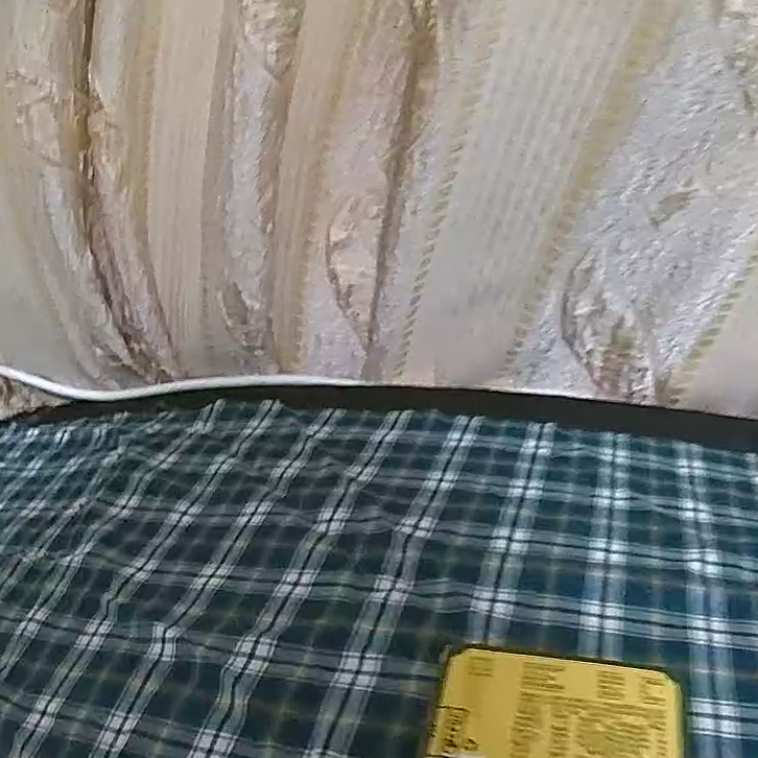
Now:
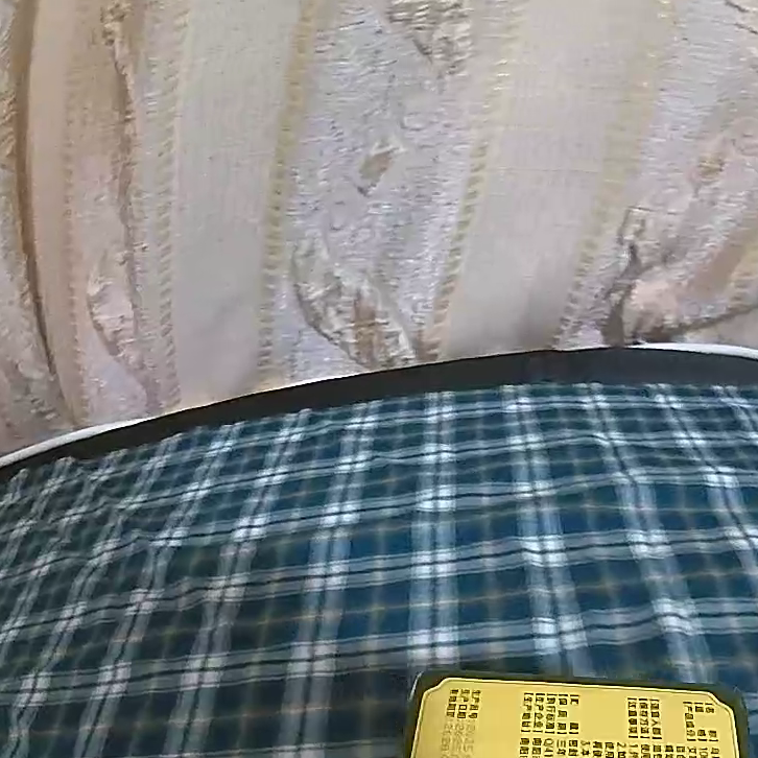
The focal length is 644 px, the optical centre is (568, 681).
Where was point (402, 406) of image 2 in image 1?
[652, 448]
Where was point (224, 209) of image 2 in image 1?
[511, 197]
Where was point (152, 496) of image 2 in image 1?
[386, 472]
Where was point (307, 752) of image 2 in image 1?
out of view
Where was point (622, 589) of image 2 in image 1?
out of view
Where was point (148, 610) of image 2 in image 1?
[399, 602]
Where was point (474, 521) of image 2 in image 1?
[741, 596]
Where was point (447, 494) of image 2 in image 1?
[712, 559]
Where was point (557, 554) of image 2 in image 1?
out of view
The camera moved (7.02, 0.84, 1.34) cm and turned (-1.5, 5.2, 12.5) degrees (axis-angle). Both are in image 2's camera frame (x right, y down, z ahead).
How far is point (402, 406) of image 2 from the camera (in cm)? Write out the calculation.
Match in image 1: (652, 448)
Lens distortion: too large to triangulate
Depth by eye ≈ 29.8 cm
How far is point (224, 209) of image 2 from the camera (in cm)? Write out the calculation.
Match in image 1: (511, 197)
Lens distortion: too large to triangulate
Depth by eye ≈ 22.0 cm
